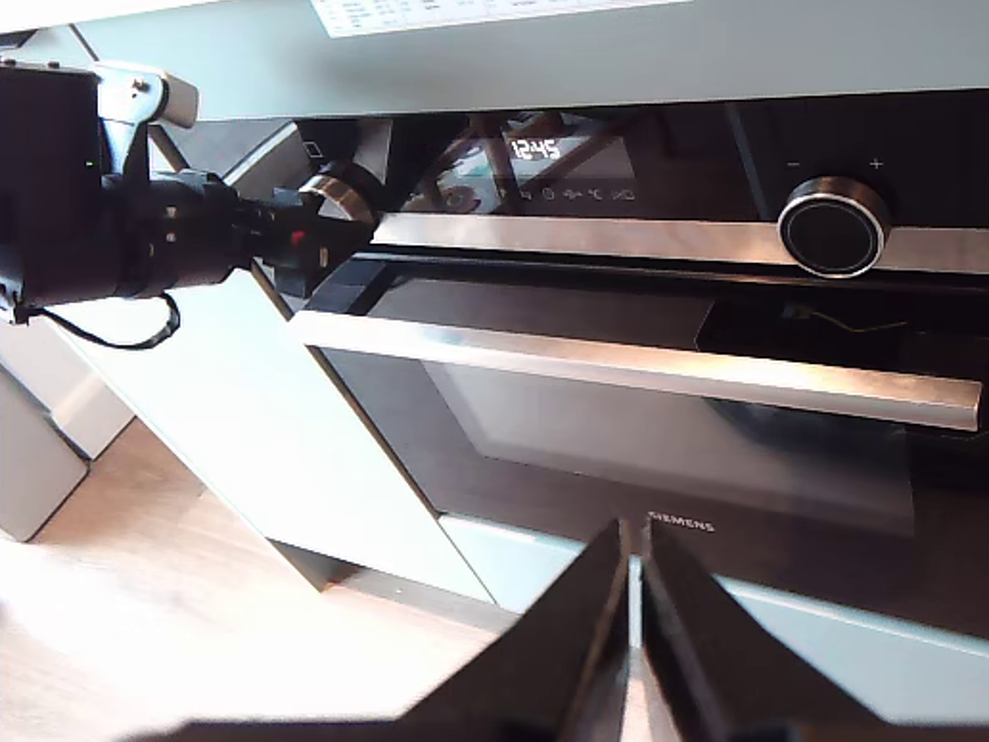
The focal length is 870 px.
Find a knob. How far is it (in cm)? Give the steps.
Position in the image: (834, 219)
Edges: (785, 211), (885, 244)
Apparent size = √((885 - 785)² + (244 - 211)²) = 105 px
True size ≈ 4.3 cm
Distance from the camera = focal length · true size / apparent size = 870 · 4.3 / 105 = 35.6 cm
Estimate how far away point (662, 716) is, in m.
0.106
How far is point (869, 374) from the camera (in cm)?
41.3
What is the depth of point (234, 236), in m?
0.464
